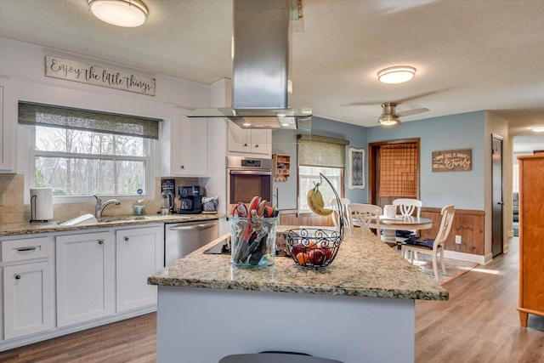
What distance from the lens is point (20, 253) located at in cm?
223

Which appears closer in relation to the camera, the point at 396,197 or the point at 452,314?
the point at 452,314

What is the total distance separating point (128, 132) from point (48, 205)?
1.01 meters

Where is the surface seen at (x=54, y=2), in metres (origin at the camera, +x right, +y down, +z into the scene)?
(-1.40, -1.15, 1.98)

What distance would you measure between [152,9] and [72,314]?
93.7 inches

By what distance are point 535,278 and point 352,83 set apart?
250cm

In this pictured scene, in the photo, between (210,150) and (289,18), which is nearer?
(289,18)

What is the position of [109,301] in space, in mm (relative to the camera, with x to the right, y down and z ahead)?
(-1394, 1026, 2639)

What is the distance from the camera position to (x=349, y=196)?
229 inches

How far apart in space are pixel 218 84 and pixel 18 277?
253cm

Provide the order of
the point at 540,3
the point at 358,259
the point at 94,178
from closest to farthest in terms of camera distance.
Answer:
the point at 358,259 < the point at 540,3 < the point at 94,178

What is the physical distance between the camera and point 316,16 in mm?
2078

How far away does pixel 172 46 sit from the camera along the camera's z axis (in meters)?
2.60

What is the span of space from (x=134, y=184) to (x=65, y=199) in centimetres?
66

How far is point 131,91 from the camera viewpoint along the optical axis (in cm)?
309

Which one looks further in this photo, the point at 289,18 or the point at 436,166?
the point at 436,166

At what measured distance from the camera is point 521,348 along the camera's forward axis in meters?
2.32

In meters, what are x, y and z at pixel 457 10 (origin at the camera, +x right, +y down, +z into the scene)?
(1.21, -1.11, 2.01)

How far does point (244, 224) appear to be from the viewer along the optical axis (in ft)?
4.13

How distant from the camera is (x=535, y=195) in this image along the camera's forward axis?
2537 mm

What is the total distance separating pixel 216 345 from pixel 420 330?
211cm

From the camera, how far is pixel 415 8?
1985 millimetres

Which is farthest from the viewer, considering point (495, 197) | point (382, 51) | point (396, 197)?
point (396, 197)
